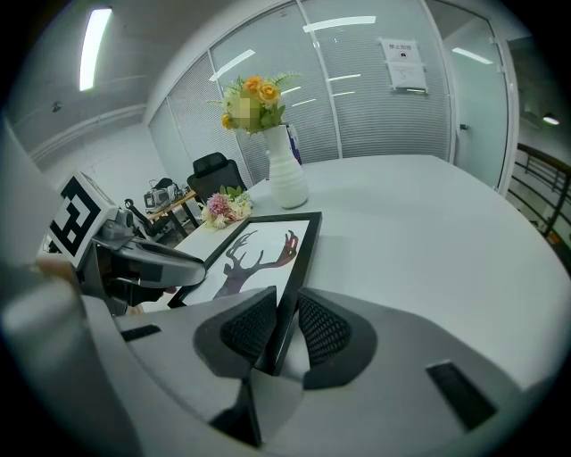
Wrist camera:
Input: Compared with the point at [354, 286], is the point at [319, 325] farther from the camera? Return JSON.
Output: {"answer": false}
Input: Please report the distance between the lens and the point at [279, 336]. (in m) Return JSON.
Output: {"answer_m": 0.091}
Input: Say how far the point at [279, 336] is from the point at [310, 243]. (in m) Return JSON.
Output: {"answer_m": 0.097}
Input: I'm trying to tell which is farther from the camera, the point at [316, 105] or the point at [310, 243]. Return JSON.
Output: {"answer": "point at [316, 105]"}
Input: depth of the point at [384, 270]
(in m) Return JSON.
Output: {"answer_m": 0.146}
